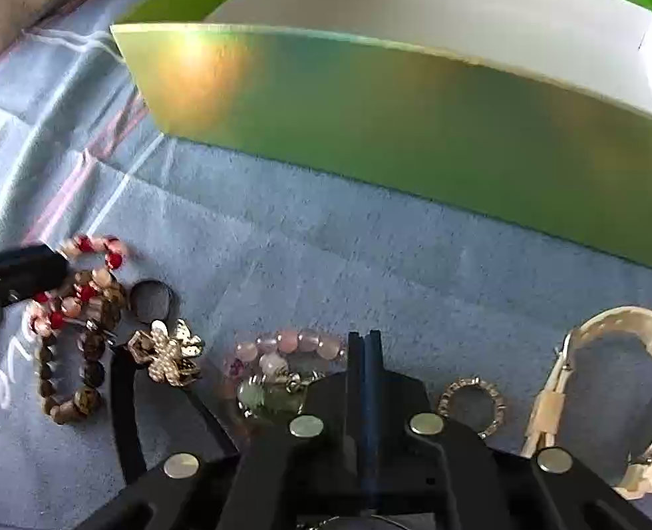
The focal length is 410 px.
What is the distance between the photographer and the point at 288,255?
16.2cm

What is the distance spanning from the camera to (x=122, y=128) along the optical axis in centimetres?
21.6

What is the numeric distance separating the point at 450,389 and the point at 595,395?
5.6 centimetres

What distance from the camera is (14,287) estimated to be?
13.5 cm

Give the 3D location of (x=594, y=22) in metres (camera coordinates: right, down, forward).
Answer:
(0.188, -0.171, 0.206)

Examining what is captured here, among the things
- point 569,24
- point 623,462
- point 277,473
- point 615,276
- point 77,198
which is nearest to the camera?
point 277,473

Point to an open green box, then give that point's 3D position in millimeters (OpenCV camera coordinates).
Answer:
(437, 27), at (69, -153, 225)

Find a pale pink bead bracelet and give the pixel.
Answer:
(292, 346)

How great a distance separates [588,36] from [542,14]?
0.037m

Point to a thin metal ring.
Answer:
[470,403]

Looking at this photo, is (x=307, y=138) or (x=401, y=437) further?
(x=307, y=138)

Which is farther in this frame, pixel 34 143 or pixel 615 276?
pixel 34 143

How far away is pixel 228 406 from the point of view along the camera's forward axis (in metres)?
0.137

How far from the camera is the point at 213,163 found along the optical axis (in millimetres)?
191

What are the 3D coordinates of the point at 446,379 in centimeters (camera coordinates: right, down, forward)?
(4.0, 4.0, 13.2)

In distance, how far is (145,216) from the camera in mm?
182

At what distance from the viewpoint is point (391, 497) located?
6.5 centimetres

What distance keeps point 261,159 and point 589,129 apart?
14.1 cm

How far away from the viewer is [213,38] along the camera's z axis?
0.128m

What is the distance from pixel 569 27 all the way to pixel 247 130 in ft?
0.777
